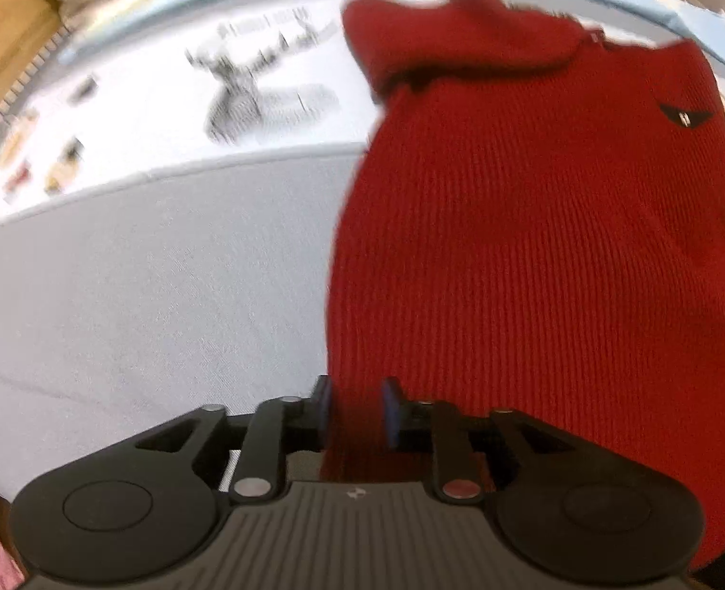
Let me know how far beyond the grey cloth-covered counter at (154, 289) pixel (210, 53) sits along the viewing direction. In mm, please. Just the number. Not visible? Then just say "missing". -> 99
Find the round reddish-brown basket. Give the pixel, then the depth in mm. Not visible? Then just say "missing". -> missing
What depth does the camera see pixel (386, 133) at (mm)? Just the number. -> 225
